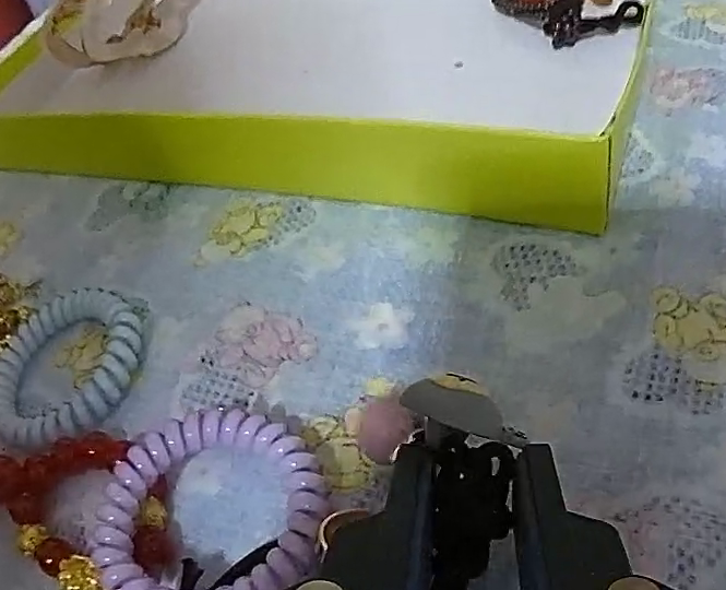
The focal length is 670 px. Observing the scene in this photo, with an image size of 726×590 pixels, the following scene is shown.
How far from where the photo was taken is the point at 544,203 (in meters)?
0.17

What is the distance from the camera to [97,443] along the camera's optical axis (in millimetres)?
161

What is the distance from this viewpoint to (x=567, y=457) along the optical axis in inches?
5.28

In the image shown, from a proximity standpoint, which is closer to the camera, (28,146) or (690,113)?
(690,113)

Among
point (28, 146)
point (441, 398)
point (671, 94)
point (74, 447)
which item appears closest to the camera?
point (441, 398)

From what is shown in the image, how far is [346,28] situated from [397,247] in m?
0.13

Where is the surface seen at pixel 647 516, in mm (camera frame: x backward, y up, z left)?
(-121, -45, -56)

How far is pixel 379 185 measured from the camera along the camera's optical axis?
0.618 feet

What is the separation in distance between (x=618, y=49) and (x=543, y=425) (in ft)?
0.48

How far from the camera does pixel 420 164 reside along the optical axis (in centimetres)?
17.5

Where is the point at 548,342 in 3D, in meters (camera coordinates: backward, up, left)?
(-0.153, -0.011, -0.043)

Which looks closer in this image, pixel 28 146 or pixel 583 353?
pixel 583 353

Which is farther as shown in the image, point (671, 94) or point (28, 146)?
point (28, 146)

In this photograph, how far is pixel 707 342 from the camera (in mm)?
141

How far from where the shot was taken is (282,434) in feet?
0.49

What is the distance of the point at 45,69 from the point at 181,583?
261 millimetres

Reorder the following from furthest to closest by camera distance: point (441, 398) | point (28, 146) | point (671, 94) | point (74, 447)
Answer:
point (28, 146) > point (671, 94) > point (74, 447) > point (441, 398)

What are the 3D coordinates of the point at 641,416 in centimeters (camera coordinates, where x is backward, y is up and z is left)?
(-13.5, -2.7, -6.0)

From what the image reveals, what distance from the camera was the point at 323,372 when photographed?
0.17 metres

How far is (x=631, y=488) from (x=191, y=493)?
0.325 ft

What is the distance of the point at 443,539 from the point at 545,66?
170mm

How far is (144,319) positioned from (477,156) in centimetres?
10.5

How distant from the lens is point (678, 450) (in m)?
0.13
